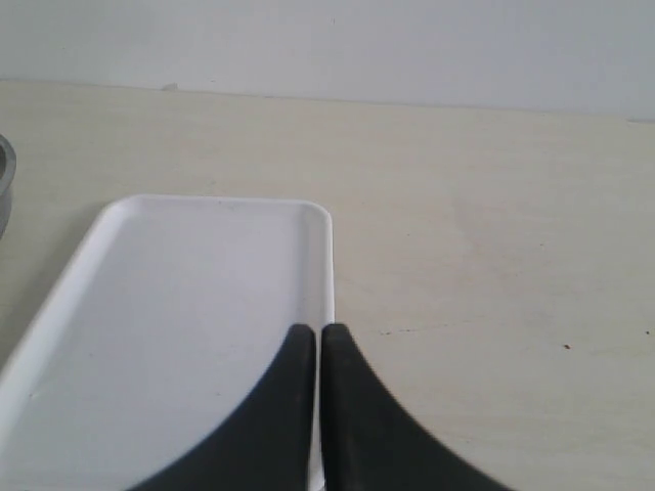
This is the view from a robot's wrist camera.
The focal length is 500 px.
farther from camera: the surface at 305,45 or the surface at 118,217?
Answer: the surface at 305,45
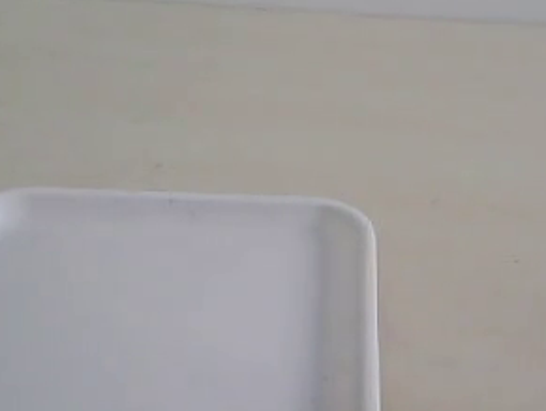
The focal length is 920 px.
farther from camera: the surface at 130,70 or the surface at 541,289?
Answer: the surface at 130,70
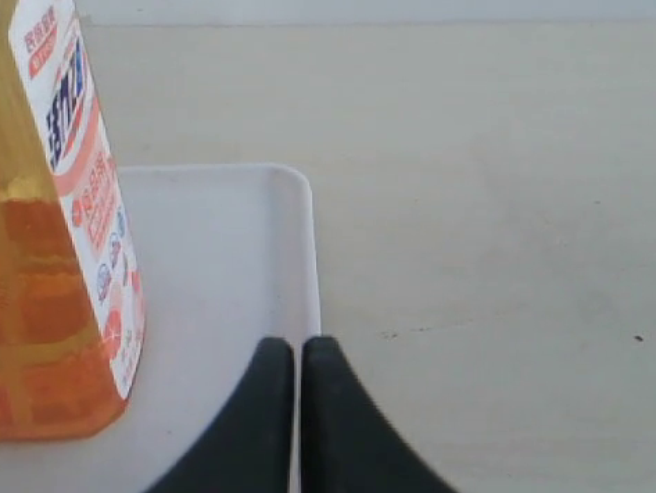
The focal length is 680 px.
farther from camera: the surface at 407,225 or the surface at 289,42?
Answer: the surface at 289,42
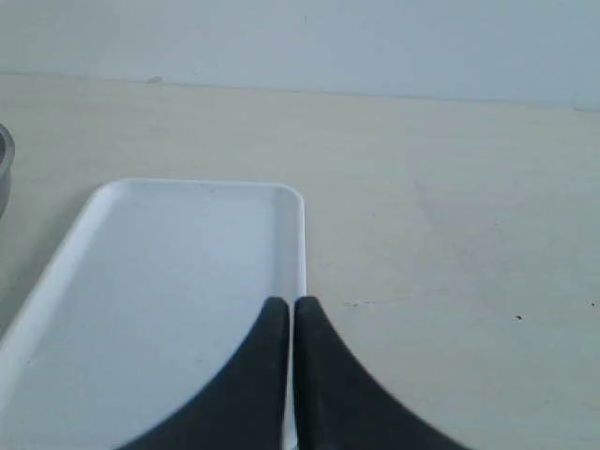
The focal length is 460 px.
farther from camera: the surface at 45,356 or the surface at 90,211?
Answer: the surface at 90,211
